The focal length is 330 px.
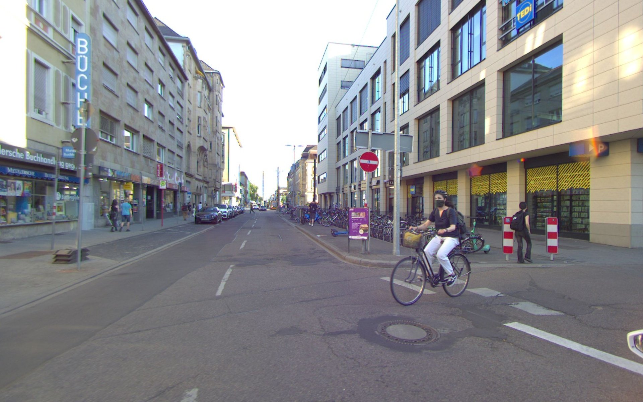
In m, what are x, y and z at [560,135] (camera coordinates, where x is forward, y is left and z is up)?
(13.02, -9.35, 2.59)

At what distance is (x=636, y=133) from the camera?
36.9 feet

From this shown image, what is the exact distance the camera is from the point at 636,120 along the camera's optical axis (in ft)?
34.1

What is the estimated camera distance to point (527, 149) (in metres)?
14.7

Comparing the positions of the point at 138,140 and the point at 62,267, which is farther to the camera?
the point at 138,140

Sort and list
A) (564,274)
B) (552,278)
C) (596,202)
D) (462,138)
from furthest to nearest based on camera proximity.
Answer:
(462,138)
(596,202)
(564,274)
(552,278)

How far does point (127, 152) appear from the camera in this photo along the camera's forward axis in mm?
24001

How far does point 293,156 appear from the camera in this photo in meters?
40.7

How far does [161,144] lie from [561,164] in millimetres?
32493

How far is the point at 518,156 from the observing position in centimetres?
1668

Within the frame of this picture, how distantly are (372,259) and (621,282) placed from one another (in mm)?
5261

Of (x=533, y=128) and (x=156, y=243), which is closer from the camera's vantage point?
(x=156, y=243)

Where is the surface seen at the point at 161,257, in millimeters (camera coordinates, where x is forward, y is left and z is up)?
(10179, 5016, -1600)

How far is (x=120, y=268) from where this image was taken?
27.7 ft

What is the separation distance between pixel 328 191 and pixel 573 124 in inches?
2096

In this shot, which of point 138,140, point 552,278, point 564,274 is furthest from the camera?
point 138,140

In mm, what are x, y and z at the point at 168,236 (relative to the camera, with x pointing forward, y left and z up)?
(15872, 7462, -1542)

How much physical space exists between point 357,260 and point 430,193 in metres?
19.5

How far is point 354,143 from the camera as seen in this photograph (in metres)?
9.65

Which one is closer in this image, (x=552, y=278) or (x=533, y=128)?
(x=552, y=278)

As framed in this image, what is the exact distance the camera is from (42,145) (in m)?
14.8

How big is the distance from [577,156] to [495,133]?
3701 mm

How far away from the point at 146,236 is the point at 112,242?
2.70 metres
